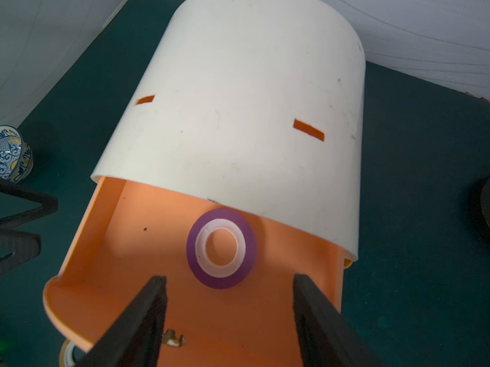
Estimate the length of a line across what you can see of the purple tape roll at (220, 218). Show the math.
True span ≈ 5.4 cm
Edges: (186, 248), (256, 248)
Apparent span = 256 - 186 = 70 px
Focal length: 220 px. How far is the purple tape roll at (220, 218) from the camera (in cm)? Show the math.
Distance = focal length × true span / apparent span = 220 × 5.4 / 70 = 17.0 cm
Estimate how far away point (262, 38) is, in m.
0.16
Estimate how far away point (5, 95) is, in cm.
48.9
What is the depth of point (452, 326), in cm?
28.2
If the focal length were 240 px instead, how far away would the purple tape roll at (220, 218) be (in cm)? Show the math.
Distance = focal length × true span / apparent span = 240 × 5.4 / 70 = 18.5 cm
